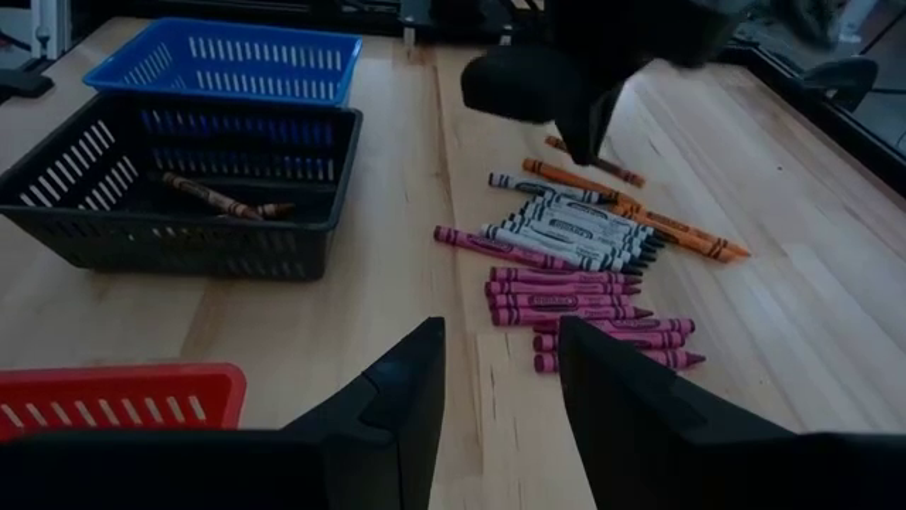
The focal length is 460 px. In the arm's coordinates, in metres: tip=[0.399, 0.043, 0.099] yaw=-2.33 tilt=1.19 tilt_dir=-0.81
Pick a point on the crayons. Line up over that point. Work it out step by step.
Crayons: pixel (581, 233)
Going straight down, the gripper lands at: (454, 500)
Offset right in the picture ≈ 0.079 m
Offset up in the picture ≈ 0.161 m
Picture right, in the arm's axes = (cos(yaw), sin(yaw)) = (cos(-2.33), sin(-2.33)) = (-0.688, -0.725)
Picture up, in the arm's axes = (-sin(yaw), cos(yaw)) = (0.725, -0.688)
Move = offset right × picture right + offset up × picture up = 0.079 × (-0.688, -0.725) + 0.161 × (0.725, -0.688) = (0.062, -0.168) m
Target = tip + move = (0.399, 0.043) + (0.062, -0.168) = (0.461, -0.125) m
Distance to move = √(0.062² + (-0.168)²) = 0.179 m
Lined up already (within 0.02 m)? 0.179 ≥ 0.02, so no
